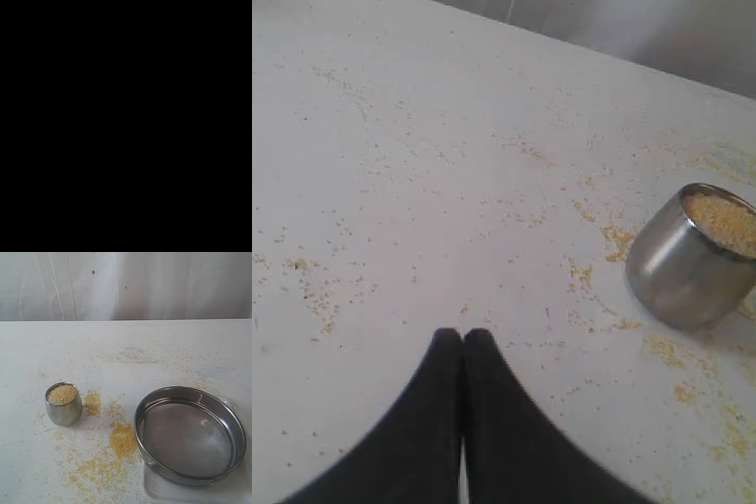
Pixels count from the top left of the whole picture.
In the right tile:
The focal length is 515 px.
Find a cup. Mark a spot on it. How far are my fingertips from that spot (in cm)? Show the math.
Where the fingertips would meet: pixel (463, 366), depth ~ 12.0 cm
Cup: pixel (701, 268), depth ~ 30.5 cm
Ahead = object depth - fingertip depth = 30.5 - 12.0 = 18.5 cm
Right of the fingertips ~ 14.2 cm
Down from the fingertips ~ -0.9 cm
Total distance = sqrt(ahead**2 + right**2 + down**2) = sqrt(18.5**2 + 14.2**2 + (-0.9)**2) = 23.3 cm
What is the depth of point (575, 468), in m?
0.07
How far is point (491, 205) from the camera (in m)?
0.39
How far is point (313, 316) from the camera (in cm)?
27.4
